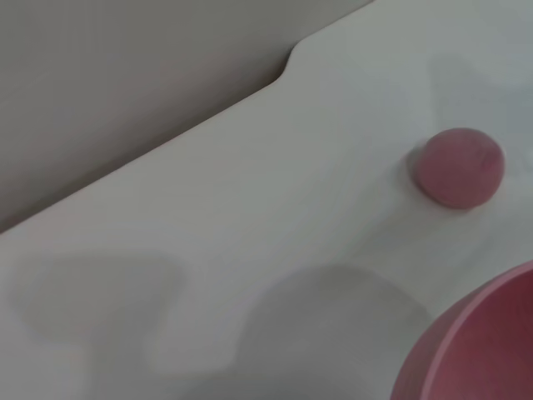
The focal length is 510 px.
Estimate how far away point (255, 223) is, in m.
0.365
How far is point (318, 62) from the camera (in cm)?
45.9
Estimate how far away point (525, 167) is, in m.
0.431
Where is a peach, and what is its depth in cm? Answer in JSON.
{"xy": [460, 167], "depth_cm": 38.2}
